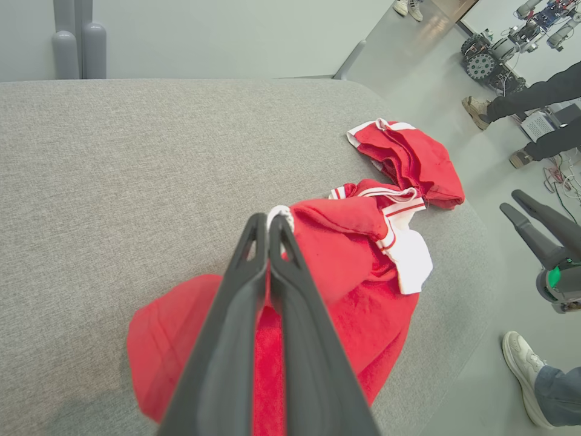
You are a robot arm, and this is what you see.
Please compute the straight-line distance between the spot at (x=335, y=67) and the spot at (x=6, y=318). (in mm) Roughly is fine. Say it as you would aloud. Answer: one thousand one hundred ninety-two millimetres
Where along the depth axis is the spot at (x=335, y=67), counting from the camera? (in mm) Roughly is fine. Say it as you would aloud. Answer: one thousand one hundred eleven millimetres
What depth does the camera see the spot at (x=523, y=418) at? (in mm) Roughly is fine. Say it as you would aloud. Answer: eight hundred ninety-five millimetres
What's the camera's distance to the spot at (x=531, y=274)? (in mm) Roughly is fine. Say it as you would aloud. Answer: one thousand three hundred fifty-six millimetres
How much further away from here is the spot at (x=86, y=240) than the spot at (x=6, y=318)? (in mm) Roughly is fine. Say it as you would aloud. Answer: forty-three millimetres
Is the spot at (x=216, y=34) or the spot at (x=373, y=335) the nearer one? Answer: the spot at (x=373, y=335)
Determine the distance from the spot at (x=373, y=335) to the spot at (x=523, y=418). (in mm) Roughly is fine. Say it as you would aloud. Answer: nine hundred eighty millimetres
how far apart the spot at (x=216, y=34) and the spot at (x=86, y=240)
(in mm) Roughly is fine. Say it as you would aloud. Answer: six hundred thirty-five millimetres
